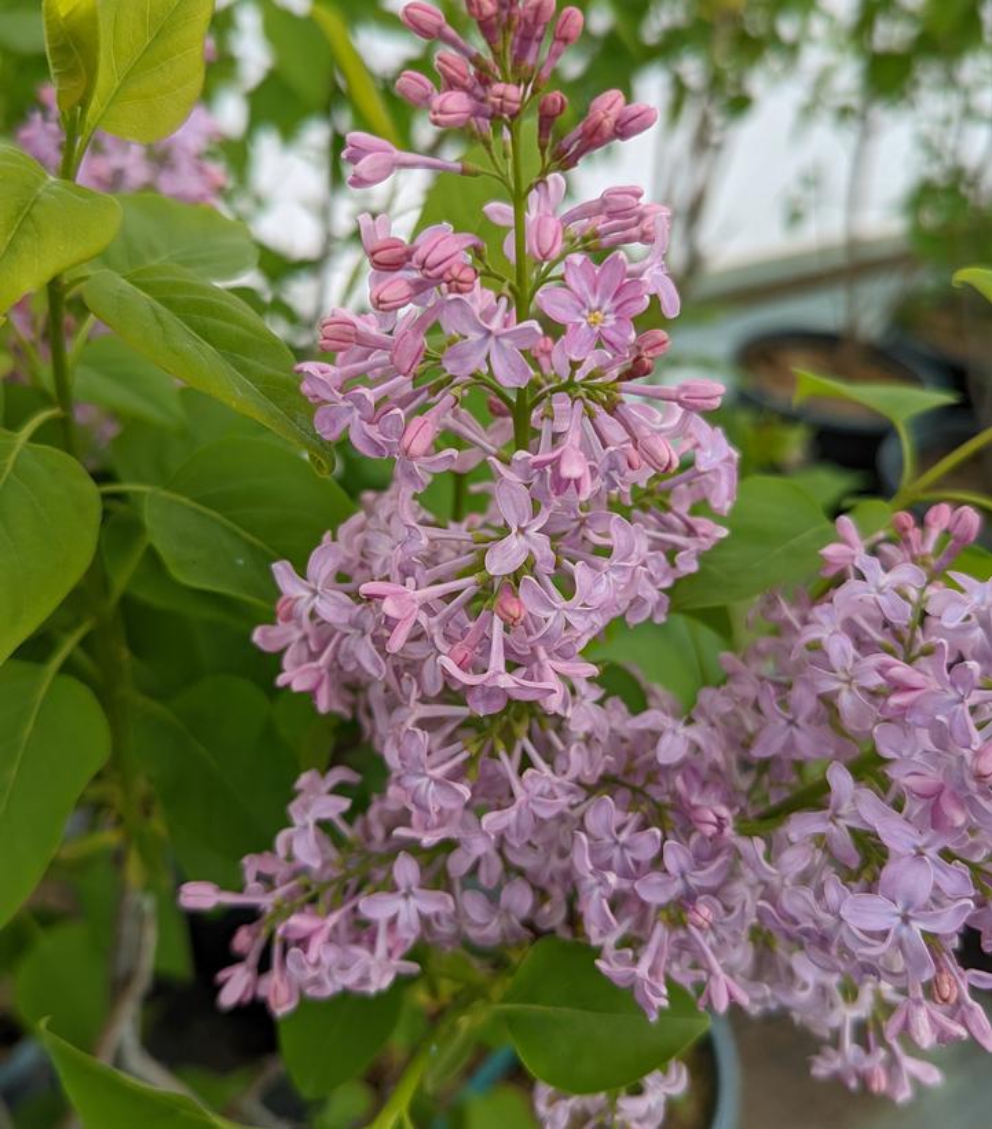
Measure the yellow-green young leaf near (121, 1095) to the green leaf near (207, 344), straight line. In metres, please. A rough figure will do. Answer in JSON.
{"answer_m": 0.12}
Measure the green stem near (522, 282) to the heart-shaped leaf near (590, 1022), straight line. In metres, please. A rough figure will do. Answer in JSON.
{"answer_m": 0.13}
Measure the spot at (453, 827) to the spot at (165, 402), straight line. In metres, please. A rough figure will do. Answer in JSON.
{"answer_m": 0.11}
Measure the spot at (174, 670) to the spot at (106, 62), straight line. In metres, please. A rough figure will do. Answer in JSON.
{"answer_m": 0.13}
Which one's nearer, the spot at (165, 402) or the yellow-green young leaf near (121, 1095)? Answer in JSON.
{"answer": "yellow-green young leaf near (121, 1095)"}
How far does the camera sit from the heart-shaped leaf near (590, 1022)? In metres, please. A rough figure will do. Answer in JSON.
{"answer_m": 0.31}
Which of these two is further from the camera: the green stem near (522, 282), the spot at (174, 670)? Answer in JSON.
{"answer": "spot at (174, 670)"}
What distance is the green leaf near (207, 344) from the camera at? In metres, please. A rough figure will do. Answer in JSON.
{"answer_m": 0.29}
